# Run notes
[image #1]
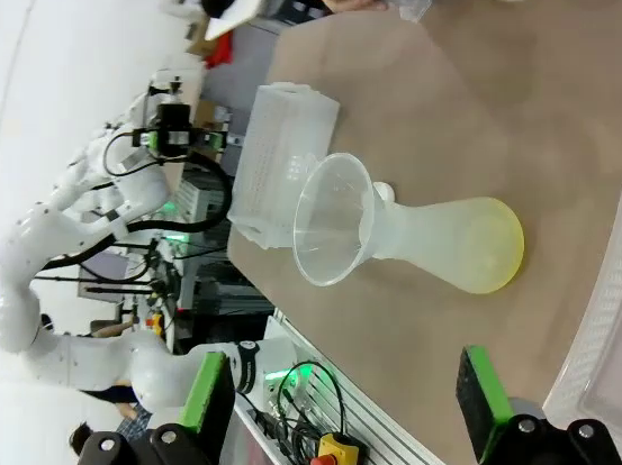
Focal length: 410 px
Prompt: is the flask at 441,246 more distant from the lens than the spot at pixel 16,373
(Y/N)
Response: N

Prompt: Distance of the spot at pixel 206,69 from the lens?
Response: The spot at pixel 206,69 sits about 460.6 cm away.

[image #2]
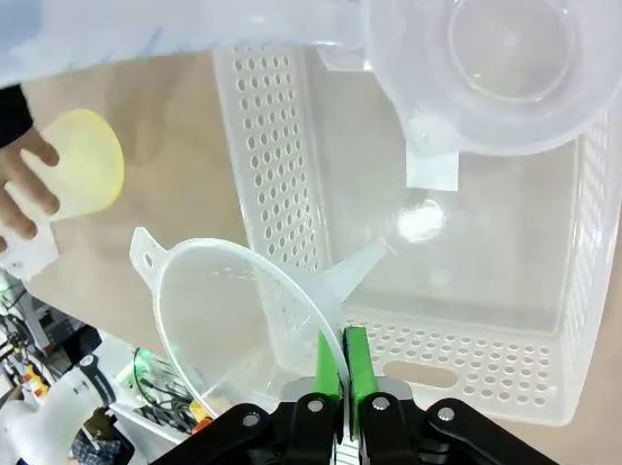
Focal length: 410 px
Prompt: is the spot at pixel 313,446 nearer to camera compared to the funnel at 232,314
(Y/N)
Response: Y

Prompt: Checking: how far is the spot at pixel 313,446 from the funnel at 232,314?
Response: roughly 11.1 cm

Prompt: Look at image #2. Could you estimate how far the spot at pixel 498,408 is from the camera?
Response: Approximately 21.7 cm.

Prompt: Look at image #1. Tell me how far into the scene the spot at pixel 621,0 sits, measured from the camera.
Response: Depth: 28.4 cm.

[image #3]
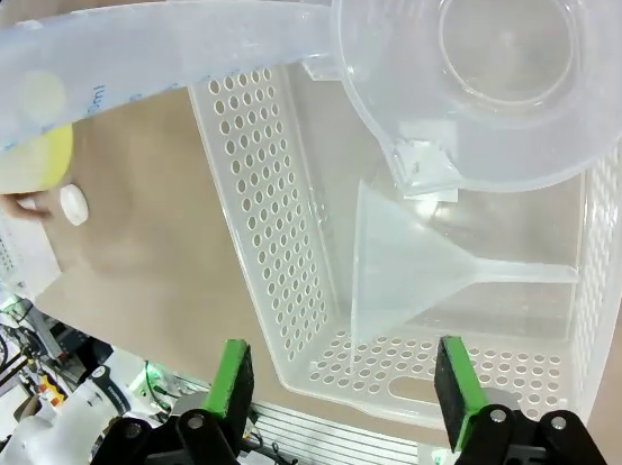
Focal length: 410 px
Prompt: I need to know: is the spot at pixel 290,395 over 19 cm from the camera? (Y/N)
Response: Y

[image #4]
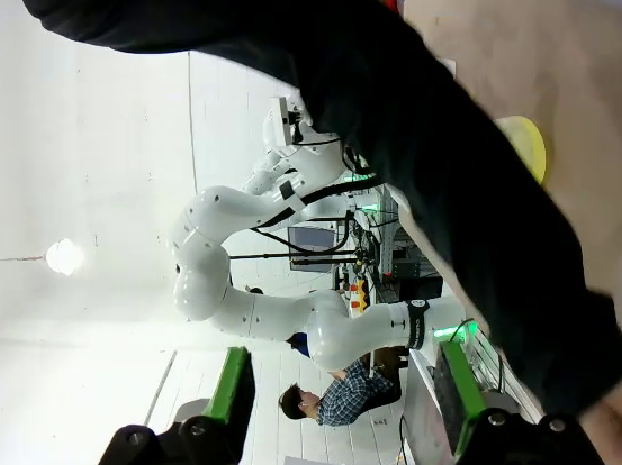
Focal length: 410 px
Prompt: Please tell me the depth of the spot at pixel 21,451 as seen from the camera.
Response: It's 205.6 cm away.

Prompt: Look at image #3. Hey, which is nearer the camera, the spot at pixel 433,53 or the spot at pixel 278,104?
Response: Closer: the spot at pixel 433,53

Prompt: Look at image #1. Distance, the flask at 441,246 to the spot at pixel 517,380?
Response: About 17.9 cm, straight-line.

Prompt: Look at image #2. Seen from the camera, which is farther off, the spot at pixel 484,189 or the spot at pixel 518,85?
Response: That would be the spot at pixel 484,189.

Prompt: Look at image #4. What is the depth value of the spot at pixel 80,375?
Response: About 299.7 cm from the camera.

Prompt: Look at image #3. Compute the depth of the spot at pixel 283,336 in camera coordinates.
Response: That's 28.1 cm.

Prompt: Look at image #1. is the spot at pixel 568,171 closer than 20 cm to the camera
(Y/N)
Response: N

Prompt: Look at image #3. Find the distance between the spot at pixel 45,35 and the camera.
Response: It's 7.9 cm away.

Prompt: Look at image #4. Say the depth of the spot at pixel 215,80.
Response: Roughly 397.6 cm from the viewpoint.

